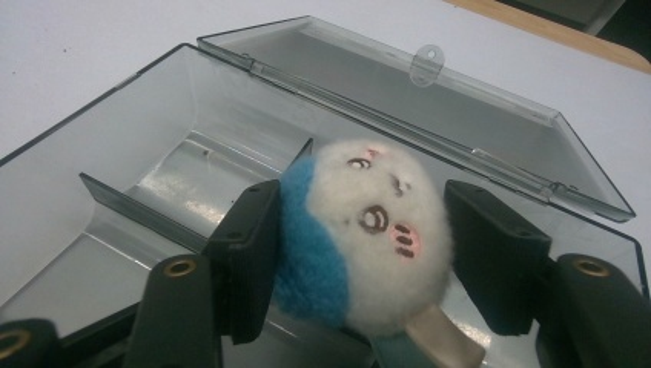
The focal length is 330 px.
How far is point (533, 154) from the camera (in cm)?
19.1
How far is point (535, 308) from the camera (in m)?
0.068
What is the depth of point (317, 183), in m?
0.083
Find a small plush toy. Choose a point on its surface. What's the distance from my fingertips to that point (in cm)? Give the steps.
Where the fingertips would meet: pixel (351, 209), depth ≈ 11.2 cm
Small plush toy: pixel (367, 243), depth ≈ 7.2 cm
Forward = object depth − fingertip depth = 7.2 − 11.2 = -4.0 cm
Right of the fingertips ≈ 0.0 cm
Down from the fingertips ≈ 0.4 cm
Straight-line distance = √(forward² + right² + down²) = √((-4.0)² + 0.0² + 0.4²) = 4.0 cm
